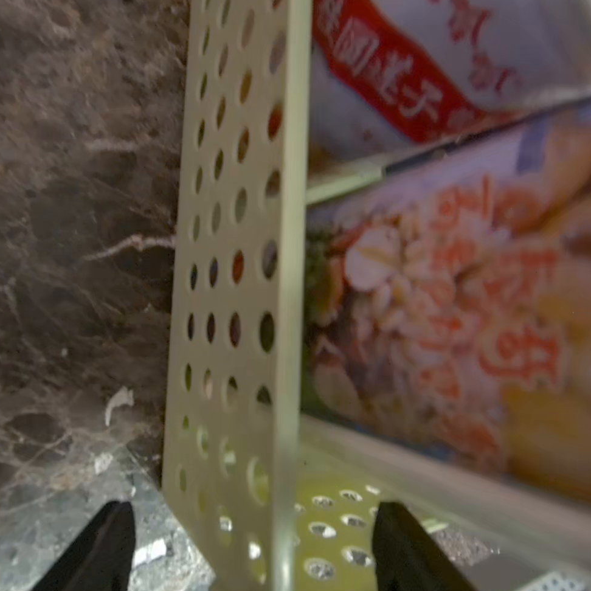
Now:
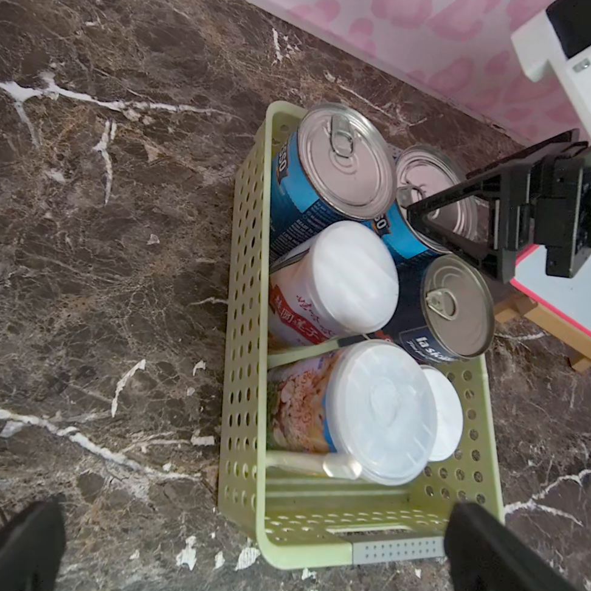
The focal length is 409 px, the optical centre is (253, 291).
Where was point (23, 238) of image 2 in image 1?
out of view
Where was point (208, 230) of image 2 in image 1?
[115, 65]
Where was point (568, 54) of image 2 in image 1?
out of view
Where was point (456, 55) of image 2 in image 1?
out of view
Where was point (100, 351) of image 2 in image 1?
out of view
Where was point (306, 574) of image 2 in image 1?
out of view
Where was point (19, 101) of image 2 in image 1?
out of view
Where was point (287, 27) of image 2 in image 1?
out of view
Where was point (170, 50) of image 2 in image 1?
out of view
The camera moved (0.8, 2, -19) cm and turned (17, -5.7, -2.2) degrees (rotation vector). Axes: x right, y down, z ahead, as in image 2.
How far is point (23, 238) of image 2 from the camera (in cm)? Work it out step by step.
Same point in image 1: out of view, so can't triangulate
Estimated depth ≈ 28.6 cm
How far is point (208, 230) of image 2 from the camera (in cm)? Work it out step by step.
Same point in image 1: (115, 65)
Lens distortion: small, but non-square pixels can throw off triangulation
Estimated depth ≈ 35.2 cm
